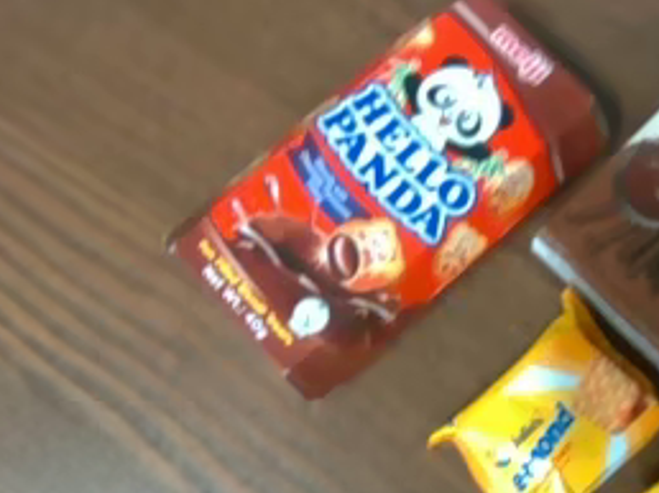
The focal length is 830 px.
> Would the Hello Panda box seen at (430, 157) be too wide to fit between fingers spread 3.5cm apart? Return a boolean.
True
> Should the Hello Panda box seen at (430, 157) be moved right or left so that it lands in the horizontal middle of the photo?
Left
